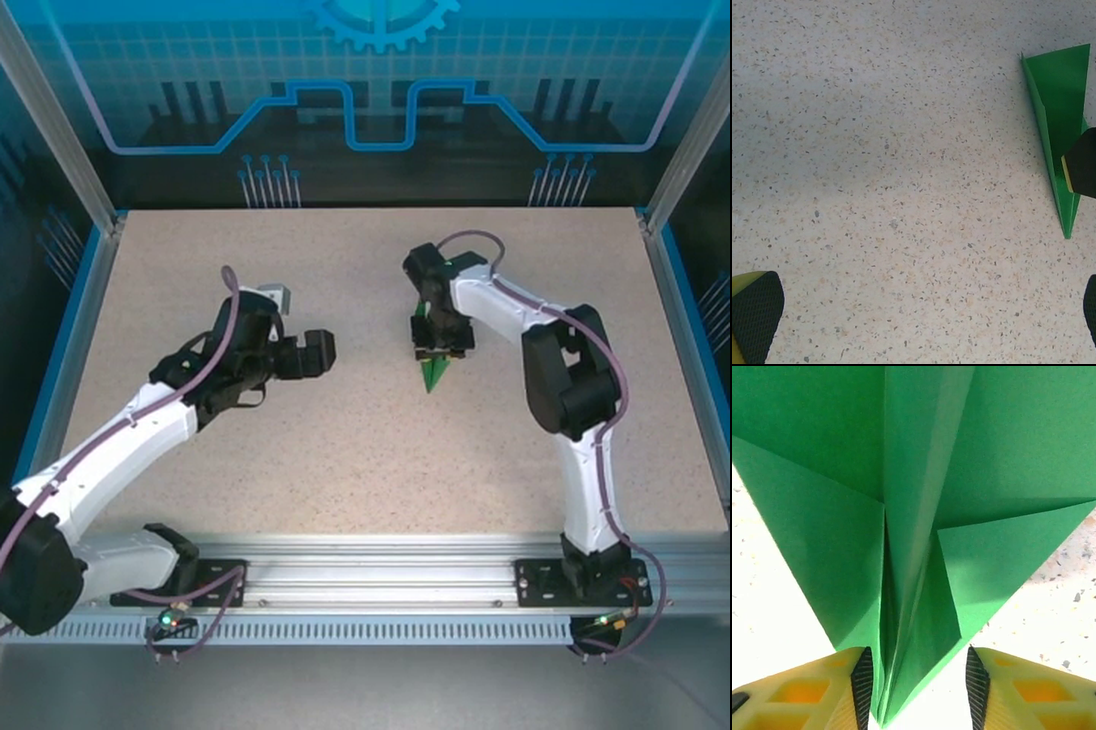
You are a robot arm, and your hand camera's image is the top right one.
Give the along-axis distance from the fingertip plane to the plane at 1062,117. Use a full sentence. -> The approach depth from the fingertips to the plane at 1062,117 is about 276 mm.
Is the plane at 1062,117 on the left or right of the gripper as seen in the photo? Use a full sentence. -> To bring the tool in line with the plane at 1062,117, nudge it right.
